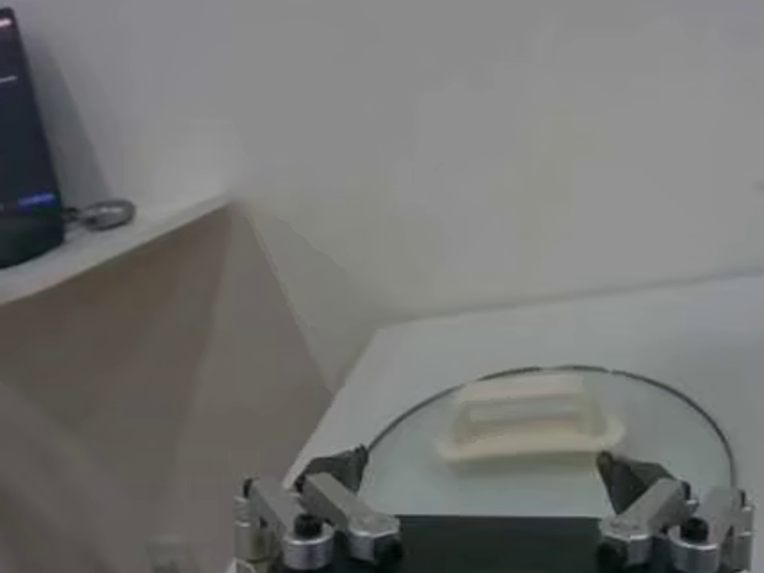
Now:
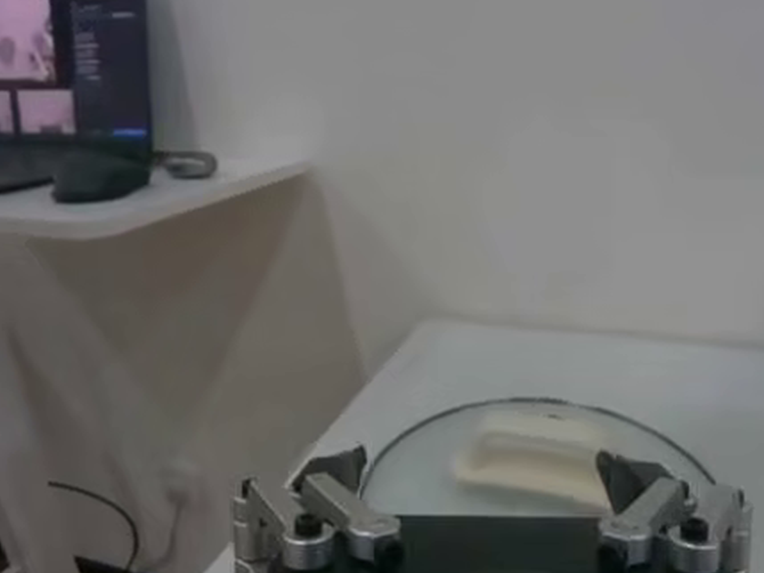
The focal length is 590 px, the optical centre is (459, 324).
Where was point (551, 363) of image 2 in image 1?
[515, 337]
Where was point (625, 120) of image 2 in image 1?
[535, 85]
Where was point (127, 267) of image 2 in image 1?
[63, 343]
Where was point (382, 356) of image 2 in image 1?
[346, 374]
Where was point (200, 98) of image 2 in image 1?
[104, 152]
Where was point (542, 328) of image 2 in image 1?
[499, 308]
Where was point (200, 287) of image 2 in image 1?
[144, 346]
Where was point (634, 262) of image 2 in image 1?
[574, 222]
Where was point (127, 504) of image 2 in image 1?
out of view
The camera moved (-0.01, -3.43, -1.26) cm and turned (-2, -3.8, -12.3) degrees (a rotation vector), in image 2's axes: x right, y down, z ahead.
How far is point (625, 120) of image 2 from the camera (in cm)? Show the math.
In image 1: (535, 85)
Lens distortion: small
Corrected for the turn = (535, 85) rotated by (2, 3.8, 12.3) degrees = (629, 84)
Shift in y = 84 - 120 = -36 px
Pixels from centre = 84 - 324 = -240 px
Depth = (focal length * move down - pixels from centre * move ahead) / shift = (590 * (-3.43) - (-240) * (-1.26)) / (-36) = (-2023.7 - 302.4) / (-36) = -2326.1 / (-36) = 64.6 cm
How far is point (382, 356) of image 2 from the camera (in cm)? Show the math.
In image 1: (346, 374)
Lens distortion: small
Corrected for the turn = (346, 374) rotated by (2, 3.8, 12.3) degrees = (380, 332)
Shift in y = 332 - 356 = -24 px
Pixels from centre = 332 - 324 = 8 px
Depth = (focal length * move down - pixels from centre * move ahead) / shift = (590 * (-3.43) - 8 * (-1.26)) / (-24) = (-2023.7 - (-10.08)) / (-24) = -2013.62 / (-24) = 83.9 cm
